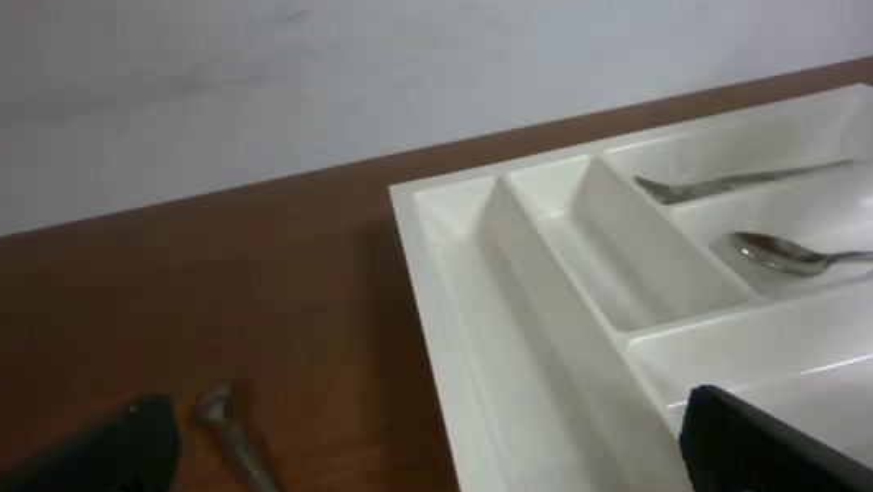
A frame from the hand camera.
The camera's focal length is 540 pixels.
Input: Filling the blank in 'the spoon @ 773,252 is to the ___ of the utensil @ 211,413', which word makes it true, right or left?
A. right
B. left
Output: A
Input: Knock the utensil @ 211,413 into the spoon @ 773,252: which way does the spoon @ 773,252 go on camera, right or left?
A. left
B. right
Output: B
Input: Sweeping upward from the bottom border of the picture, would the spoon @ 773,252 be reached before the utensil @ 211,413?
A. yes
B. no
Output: B
